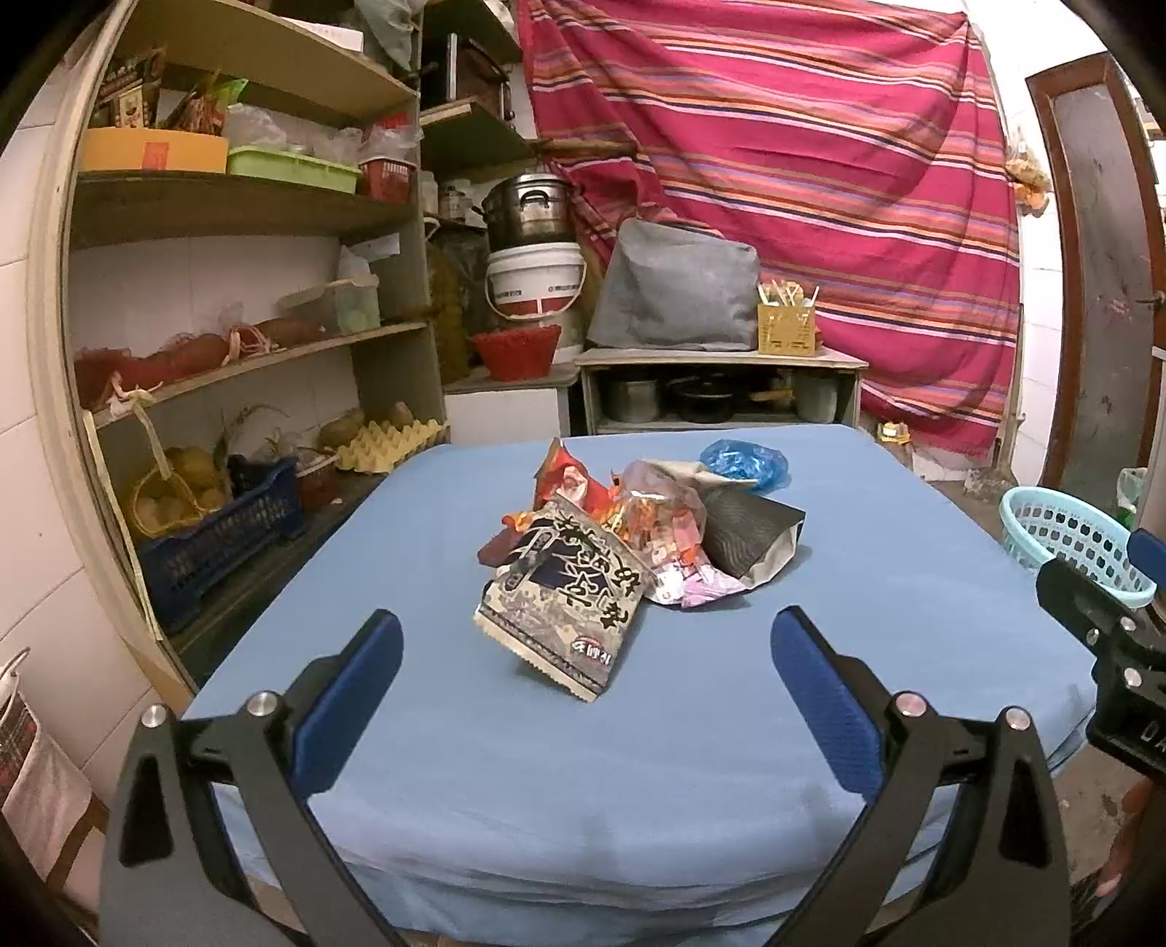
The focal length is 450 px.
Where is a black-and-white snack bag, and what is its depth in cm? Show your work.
Pixel: (565, 594)
Edge pixels: (510, 556), (628, 635)
Size in pixels = √((628 − 510)² + (635 − 556)²) = 142 px
Physical size ≈ 9.1 cm
Distance = focal length × physical size / size in pixels = 450 × 9.1 / 142 = 28.8 cm
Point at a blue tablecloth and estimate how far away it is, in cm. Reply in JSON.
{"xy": [656, 765], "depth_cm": 20.0}
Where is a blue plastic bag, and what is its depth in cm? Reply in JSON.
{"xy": [744, 463], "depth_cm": 47.8}
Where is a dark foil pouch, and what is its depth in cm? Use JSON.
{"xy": [751, 540], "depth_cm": 32.6}
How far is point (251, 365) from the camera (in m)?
0.517
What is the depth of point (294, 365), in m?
0.873
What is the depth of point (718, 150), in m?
1.127
